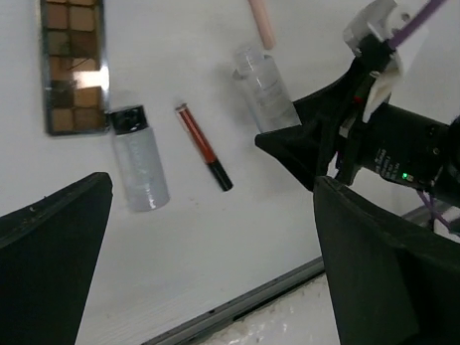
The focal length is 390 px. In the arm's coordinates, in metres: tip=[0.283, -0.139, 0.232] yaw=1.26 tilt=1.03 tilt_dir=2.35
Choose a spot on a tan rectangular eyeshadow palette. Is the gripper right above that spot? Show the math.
Tan rectangular eyeshadow palette: pixel (72, 53)
Going straight down, the gripper lands at: (61, 153)
Gap right in the picture ~ 0.006 m
Gap up in the picture ~ 0.082 m
Picture right, in the arm's axes = (cos(yaw), sin(yaw)) = (cos(1.26), sin(1.26)) = (0.306, 0.952)
Picture up, in the arm's axes = (-sin(yaw), cos(yaw)) = (-0.952, 0.306)
Move = gap right * picture right + gap up * picture up = 0.006 * (0.306, 0.952) + 0.082 * (-0.952, 0.306) = (-0.076, 0.031) m
Target = tip + move = (0.283, -0.139) + (-0.076, 0.031) = (0.207, -0.108) m
Length of the move = sqrt((-0.076)**2 + 0.031**2) = 0.082 m
Lined up (within 0.02 m)? 0.082 >= 0.02, so no
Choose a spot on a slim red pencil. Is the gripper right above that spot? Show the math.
Slim red pencil: pixel (204, 146)
Going straight down, the gripper lands at: (61, 153)
Gap right in the picture ~ 0.133 m
Gap up in the picture ~ 0.003 m
Picture right, in the arm's axes = (cos(yaw), sin(yaw)) = (cos(1.26), sin(1.26)) = (0.306, 0.952)
Picture up, in the arm's axes = (-sin(yaw), cos(yaw)) = (-0.952, 0.306)
Move = gap right * picture right + gap up * picture up = 0.133 * (0.306, 0.952) + 0.003 * (-0.952, 0.306) = (0.038, 0.128) m
Target = tip + move = (0.283, -0.139) + (0.038, 0.128) = (0.321, -0.011) m
Length of the move = sqrt(0.038**2 + 0.128**2) = 0.134 m
Lined up (within 0.02 m)? 0.134 >= 0.02, so no
